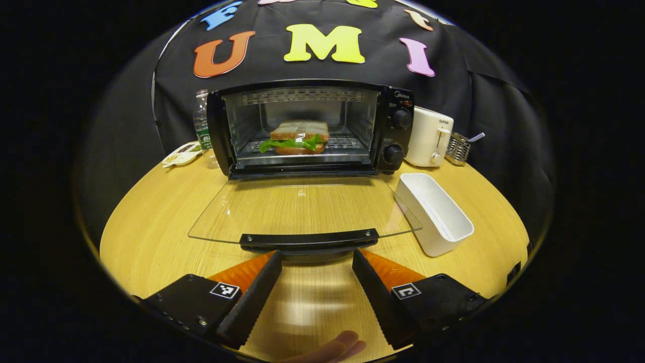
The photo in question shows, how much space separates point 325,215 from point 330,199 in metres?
0.035

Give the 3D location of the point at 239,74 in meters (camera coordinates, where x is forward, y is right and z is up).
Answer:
(0.434, -0.324, 0.501)

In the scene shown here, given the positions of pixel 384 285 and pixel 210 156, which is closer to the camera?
pixel 384 285

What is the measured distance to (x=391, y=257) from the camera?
0.529 ft

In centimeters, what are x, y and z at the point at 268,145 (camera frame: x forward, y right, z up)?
(25.3, -8.8, 7.5)

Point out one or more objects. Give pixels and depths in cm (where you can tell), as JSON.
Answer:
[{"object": "toaster", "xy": [428, 137], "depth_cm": 27.1}, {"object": "wire utensil rack", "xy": [457, 148]}, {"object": "empty white container", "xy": [435, 214], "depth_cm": 20.9}, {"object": "black electric oven", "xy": [308, 128], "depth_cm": 26.9}, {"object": "water bottle", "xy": [202, 121]}, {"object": "snack dish", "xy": [181, 154]}]

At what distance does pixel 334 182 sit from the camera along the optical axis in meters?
0.280

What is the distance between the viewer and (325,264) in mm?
156

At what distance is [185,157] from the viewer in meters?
0.336

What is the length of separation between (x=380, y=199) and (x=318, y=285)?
0.171 meters

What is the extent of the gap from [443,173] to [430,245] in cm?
26.3

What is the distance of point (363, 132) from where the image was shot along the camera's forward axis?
276 millimetres

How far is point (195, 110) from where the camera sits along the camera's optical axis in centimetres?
22.9

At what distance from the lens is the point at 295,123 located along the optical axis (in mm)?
298

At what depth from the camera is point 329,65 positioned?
0.461m

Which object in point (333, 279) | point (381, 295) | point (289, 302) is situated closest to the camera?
point (381, 295)

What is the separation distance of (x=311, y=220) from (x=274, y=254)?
0.288 feet

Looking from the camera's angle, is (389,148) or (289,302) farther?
(389,148)
